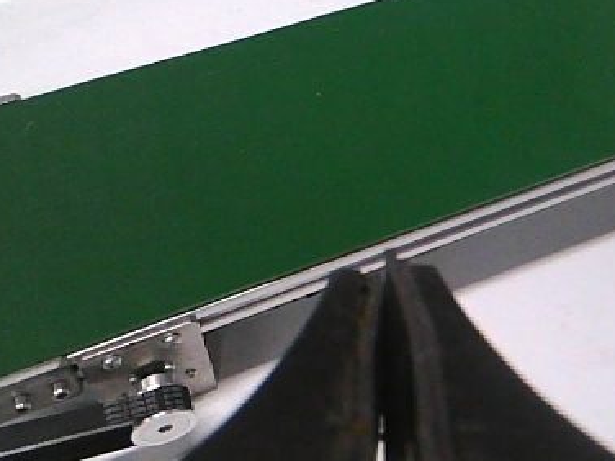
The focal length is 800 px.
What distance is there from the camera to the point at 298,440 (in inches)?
2.98

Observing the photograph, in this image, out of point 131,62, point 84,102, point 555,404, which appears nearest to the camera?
point 555,404

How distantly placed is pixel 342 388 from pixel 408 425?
1.6 centimetres

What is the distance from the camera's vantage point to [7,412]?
0.339 meters

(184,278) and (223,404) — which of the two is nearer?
(184,278)

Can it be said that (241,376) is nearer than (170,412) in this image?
No

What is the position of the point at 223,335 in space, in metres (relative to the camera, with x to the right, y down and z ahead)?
(-0.037, 0.046, 0.367)

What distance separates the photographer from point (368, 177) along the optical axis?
0.374 metres

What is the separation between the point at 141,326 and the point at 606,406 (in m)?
0.213

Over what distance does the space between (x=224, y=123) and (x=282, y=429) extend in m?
0.331

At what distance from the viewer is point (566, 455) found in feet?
0.232

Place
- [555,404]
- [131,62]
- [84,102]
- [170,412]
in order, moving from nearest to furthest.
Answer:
1. [170,412]
2. [555,404]
3. [84,102]
4. [131,62]

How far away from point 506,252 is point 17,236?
0.230 metres

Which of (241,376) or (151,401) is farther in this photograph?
(241,376)

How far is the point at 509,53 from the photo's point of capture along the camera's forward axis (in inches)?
16.16

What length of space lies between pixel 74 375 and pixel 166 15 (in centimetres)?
29.0

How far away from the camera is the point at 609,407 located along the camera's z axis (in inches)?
14.75

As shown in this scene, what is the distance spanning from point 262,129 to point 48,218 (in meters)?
0.105

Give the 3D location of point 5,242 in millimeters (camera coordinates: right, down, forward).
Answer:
(-132, 4, 371)

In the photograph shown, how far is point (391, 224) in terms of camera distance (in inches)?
14.11

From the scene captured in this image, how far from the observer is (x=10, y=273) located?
361 mm

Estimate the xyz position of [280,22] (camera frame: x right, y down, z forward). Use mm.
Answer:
(-19, -141, 537)

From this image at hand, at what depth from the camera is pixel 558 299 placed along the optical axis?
407mm
